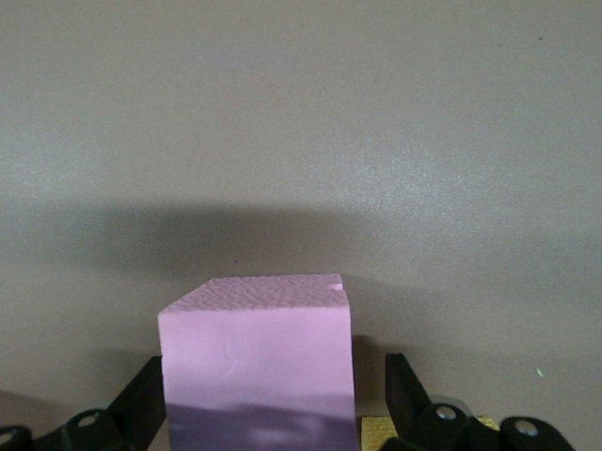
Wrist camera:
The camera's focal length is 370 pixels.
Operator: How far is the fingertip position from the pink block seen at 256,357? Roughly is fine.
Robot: Approximately 6 centimetres.
